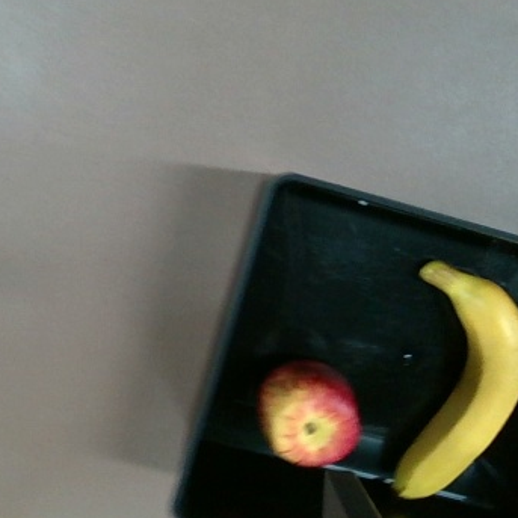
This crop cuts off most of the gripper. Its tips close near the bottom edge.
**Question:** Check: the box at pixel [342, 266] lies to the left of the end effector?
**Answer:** No

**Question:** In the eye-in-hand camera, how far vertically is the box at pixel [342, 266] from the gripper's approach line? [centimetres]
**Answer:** Up by 4.8 cm

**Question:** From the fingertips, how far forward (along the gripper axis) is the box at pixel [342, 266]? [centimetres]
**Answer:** ~28.3 cm

